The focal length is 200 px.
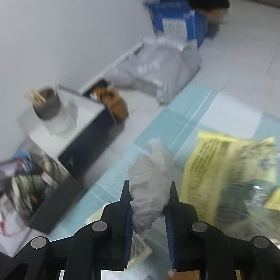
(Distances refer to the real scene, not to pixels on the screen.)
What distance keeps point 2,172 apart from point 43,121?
28.4cm

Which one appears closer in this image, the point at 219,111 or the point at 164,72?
the point at 219,111

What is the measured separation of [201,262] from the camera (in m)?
0.063

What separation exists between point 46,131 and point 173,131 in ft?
2.290

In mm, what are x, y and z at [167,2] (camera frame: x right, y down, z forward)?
(141, -741, 905)

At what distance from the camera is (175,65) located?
85.5 cm

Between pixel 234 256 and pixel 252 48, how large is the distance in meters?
1.331

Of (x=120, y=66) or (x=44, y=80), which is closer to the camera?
(x=44, y=80)

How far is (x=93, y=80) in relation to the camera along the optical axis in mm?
990

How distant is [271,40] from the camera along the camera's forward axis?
1052 millimetres

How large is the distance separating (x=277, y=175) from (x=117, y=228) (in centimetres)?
20.0

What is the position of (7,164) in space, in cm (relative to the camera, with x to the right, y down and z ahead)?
(-56.5, 10.6, 72.1)

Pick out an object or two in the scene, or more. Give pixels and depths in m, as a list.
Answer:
- small white tissue wad (151,185): 0.101 m
- yellow plastic wrapper (236,169): 0.185 m

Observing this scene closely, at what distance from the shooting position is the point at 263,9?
1.401m

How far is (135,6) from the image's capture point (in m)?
0.960

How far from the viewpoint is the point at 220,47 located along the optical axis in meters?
1.092

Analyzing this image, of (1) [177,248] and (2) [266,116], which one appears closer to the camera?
(1) [177,248]

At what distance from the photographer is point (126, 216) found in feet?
0.279
